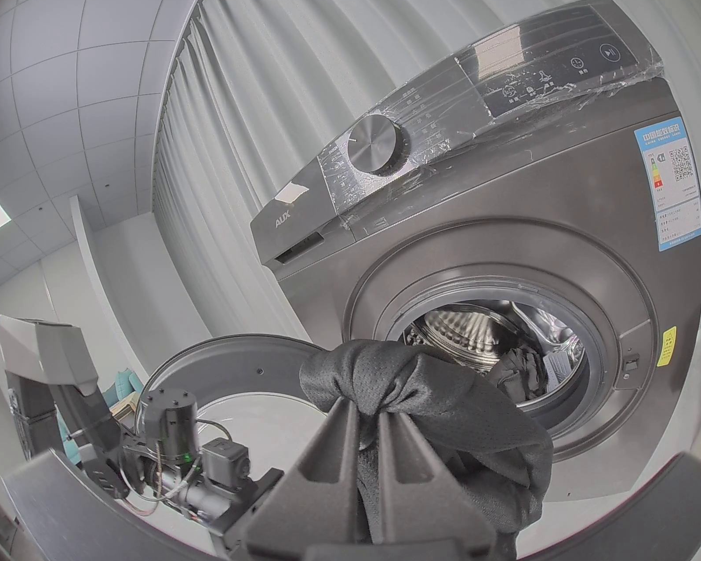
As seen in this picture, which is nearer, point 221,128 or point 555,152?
point 555,152

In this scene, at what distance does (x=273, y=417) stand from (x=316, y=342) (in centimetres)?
16.4

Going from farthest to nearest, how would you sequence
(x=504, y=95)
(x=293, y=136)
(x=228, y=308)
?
(x=228, y=308) → (x=293, y=136) → (x=504, y=95)

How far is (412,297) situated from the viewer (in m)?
0.288

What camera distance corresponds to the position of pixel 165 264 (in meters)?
3.254

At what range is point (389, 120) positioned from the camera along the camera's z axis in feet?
0.615

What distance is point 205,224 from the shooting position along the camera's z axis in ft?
6.028

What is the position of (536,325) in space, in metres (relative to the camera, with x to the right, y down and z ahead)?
(0.456, 0.115, 0.455)

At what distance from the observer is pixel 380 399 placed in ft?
0.239

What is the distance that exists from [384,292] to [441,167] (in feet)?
0.569

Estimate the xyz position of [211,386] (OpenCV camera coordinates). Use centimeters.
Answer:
(-20.7, 15.8, 29.4)

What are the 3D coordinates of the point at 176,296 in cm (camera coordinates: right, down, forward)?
(-290.7, 28.1, 330.5)

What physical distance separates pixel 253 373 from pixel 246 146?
1.229m

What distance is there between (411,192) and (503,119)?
0.361ft

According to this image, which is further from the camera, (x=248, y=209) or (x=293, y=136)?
(x=248, y=209)

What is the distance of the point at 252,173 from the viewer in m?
1.118

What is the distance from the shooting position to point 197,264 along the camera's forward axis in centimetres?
246.4

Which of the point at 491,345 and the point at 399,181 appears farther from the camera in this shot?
the point at 491,345

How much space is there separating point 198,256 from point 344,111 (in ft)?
7.701

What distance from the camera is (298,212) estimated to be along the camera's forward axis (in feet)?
1.030

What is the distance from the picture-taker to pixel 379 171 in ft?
0.700

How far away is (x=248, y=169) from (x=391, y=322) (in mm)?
1210

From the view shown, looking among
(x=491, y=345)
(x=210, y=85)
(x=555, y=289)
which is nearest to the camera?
(x=555, y=289)
